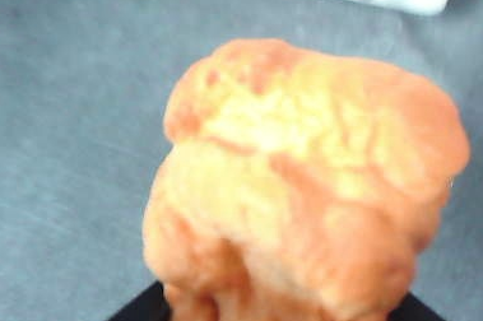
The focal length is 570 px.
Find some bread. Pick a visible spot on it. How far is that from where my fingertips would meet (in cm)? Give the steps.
Where the fingertips would meet: pixel (276, 282), depth: about 12.3 cm
Bread: pixel (300, 194), depth: about 8.4 cm
Ahead = object depth - fingertip depth = 8.4 - 12.3 = -3.9 cm
Right of the fingertips: about 0.3 cm
Down from the fingertips: about -2.2 cm
Straight-line distance = sqrt(ahead^2 + right^2 + down^2) = sqrt((-3.9)^2 + 0.3^2 + (-2.2)^2) = 4.5 cm
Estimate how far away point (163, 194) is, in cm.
9.1
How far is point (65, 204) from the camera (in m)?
0.319
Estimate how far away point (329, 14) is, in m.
0.326
